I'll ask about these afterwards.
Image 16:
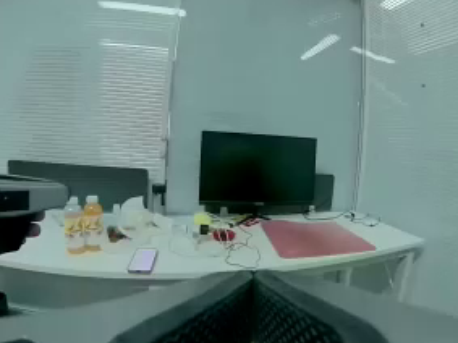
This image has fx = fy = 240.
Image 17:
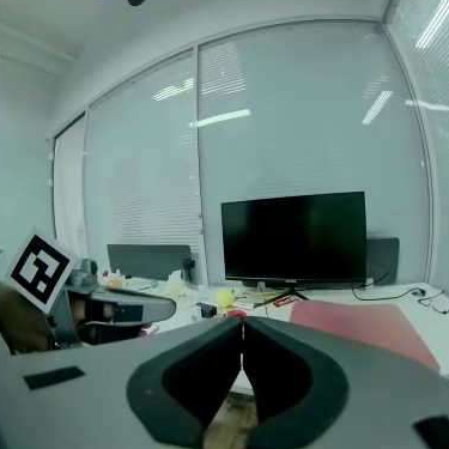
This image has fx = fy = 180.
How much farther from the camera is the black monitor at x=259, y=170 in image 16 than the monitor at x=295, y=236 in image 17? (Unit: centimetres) 51.4
